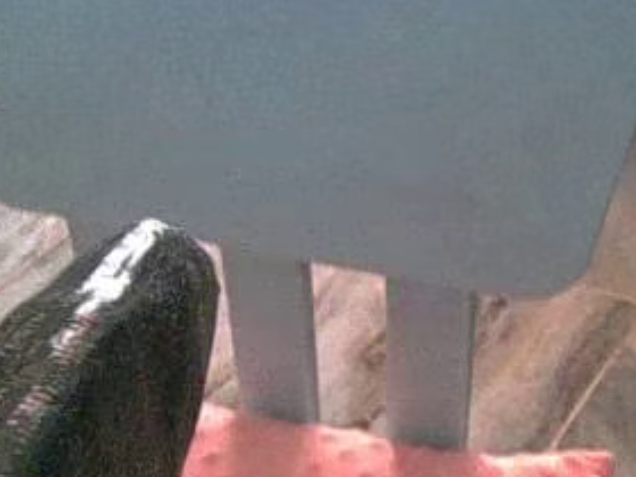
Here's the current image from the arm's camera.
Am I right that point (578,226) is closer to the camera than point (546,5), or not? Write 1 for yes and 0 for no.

0

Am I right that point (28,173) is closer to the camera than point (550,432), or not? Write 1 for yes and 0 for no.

1

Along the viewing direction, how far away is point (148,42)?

~15.9in.

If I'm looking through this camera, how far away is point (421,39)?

~14.0in.

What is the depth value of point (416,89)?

~14.6in.

